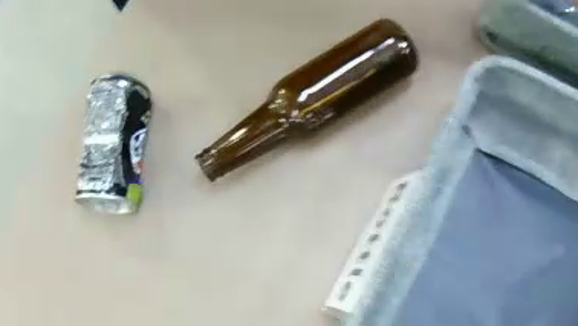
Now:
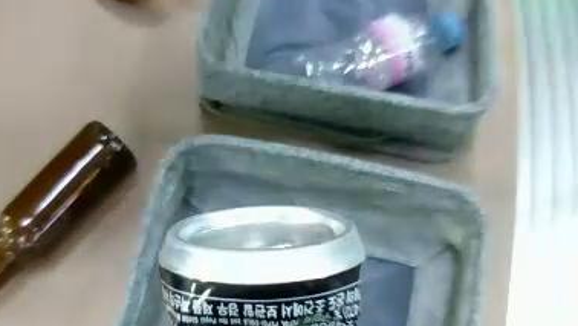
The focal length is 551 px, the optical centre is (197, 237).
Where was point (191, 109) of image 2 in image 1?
[462, 35]
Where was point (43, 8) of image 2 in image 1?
out of view
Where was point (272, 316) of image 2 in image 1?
moved
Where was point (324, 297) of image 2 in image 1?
moved
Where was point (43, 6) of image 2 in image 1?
out of view
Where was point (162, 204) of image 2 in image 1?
[463, 111]
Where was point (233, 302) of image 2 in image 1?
moved
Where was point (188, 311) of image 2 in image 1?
moved
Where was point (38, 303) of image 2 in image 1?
[290, 181]
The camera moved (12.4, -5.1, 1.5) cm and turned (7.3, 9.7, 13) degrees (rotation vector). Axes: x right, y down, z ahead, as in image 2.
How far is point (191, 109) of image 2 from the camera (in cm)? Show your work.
Match in image 1: (462, 35)
Lens distortion: too large to triangulate
Depth ≈ 46.7 cm
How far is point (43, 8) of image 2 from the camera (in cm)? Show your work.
Match in image 1: out of view, so can't triangulate
Depth ≈ 52.0 cm
